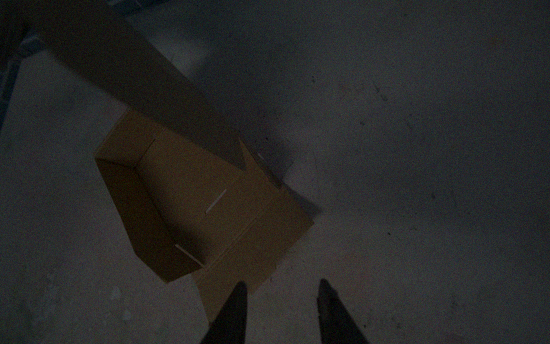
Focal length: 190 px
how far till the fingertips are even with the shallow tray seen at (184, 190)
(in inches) About 6 in.
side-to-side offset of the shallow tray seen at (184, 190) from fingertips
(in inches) Around 5 in left.
